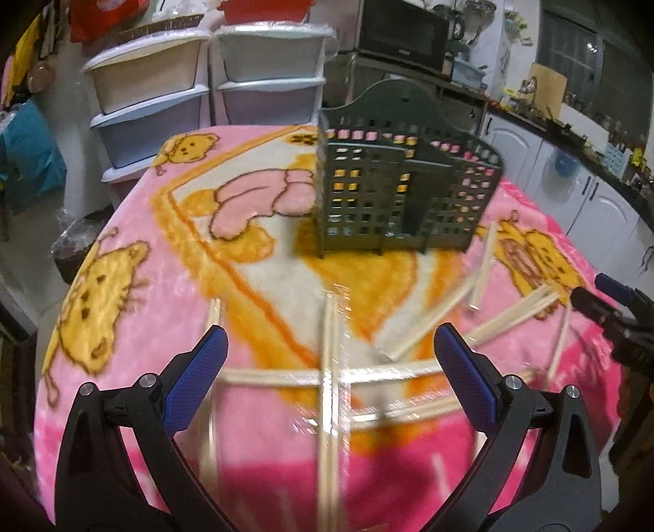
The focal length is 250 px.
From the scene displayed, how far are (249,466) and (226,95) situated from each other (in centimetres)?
75.6

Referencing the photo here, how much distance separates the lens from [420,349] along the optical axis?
0.563 feet

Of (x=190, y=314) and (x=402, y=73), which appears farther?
(x=402, y=73)

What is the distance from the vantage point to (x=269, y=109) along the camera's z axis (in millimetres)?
633

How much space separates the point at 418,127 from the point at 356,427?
10.69 inches

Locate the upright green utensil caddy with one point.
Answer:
[403,192]

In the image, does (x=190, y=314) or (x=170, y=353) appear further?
(x=190, y=314)

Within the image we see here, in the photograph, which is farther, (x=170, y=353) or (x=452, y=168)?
(x=452, y=168)

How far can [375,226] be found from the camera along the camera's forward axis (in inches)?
8.83

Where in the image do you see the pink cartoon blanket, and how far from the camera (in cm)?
[135,229], 24.4 cm

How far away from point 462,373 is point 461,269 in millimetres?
186

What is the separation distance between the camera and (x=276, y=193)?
1.026 feet

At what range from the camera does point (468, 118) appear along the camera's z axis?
1.32 meters

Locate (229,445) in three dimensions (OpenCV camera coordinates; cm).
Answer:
(-5.7, 11.0, 11.2)

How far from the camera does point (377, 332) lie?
0.593ft

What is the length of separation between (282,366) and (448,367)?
10.6 centimetres

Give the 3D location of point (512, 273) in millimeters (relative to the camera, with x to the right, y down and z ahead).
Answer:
(223, 15, 241)

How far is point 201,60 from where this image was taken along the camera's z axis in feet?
1.50

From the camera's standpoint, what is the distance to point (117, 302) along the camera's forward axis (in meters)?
0.17
